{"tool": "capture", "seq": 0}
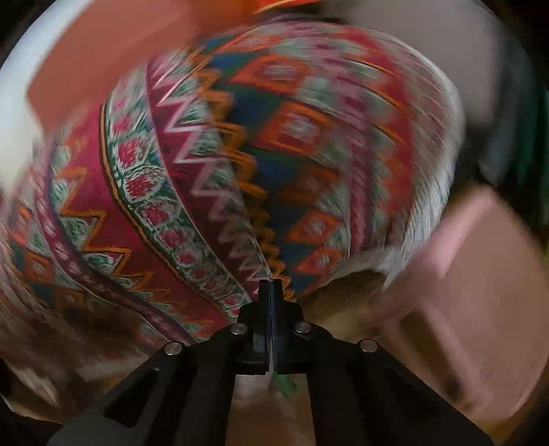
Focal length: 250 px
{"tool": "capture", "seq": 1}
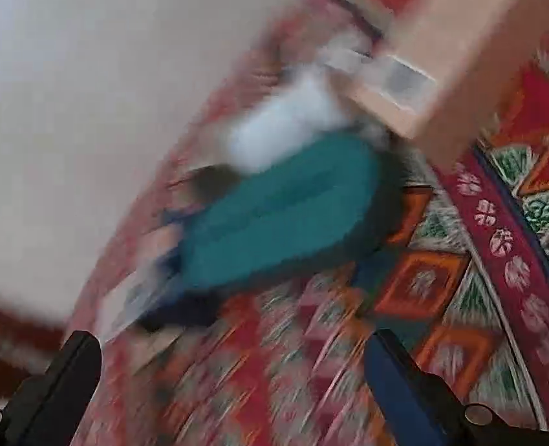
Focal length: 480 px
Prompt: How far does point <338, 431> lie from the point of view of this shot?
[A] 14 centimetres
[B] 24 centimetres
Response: A

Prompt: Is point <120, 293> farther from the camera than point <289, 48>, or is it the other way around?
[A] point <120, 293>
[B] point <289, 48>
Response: A

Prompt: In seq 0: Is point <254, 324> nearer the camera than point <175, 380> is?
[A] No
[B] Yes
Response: A

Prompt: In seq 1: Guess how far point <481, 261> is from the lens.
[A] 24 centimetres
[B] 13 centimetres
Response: B

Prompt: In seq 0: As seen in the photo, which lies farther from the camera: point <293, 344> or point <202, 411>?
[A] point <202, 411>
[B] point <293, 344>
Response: B

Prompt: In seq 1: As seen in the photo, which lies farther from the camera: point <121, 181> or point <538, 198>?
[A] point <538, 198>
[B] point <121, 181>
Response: B

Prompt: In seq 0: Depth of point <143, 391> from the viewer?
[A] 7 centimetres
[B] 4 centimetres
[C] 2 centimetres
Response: B

